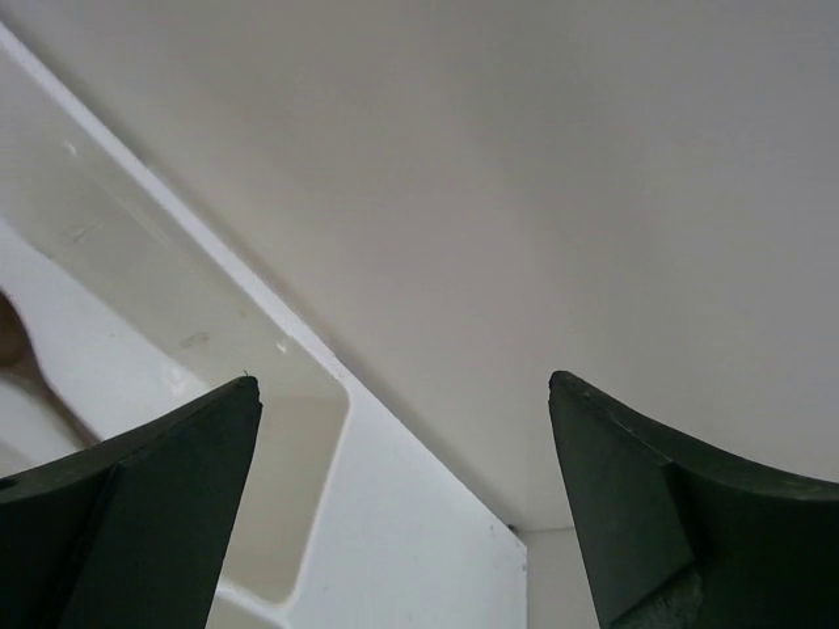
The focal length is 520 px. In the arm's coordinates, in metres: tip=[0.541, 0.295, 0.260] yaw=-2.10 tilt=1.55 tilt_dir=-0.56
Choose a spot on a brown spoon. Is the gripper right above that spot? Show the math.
Brown spoon: pixel (19, 361)
Going straight down, the gripper lands at: (30, 513)
Offset right in the picture ≈ -0.039 m
Offset up in the picture ≈ 0.059 m
Picture right, in the arm's axes = (cos(yaw), sin(yaw)) = (cos(-2.10), sin(-2.10)) = (-0.505, -0.863)
Picture up, in the arm's axes = (-sin(yaw), cos(yaw)) = (0.863, -0.505)
Move = offset right · picture right + offset up · picture up = -0.039 · (-0.505, -0.863) + 0.059 · (0.863, -0.505) = (0.071, 0.004) m
Goal = tip + move = (0.541, 0.295) + (0.071, 0.004) = (0.612, 0.299) m
Length of the move = √(0.071² + 0.004²) = 0.071 m
Lined up (within 0.02 m)? 0.071 ≥ 0.02, so no
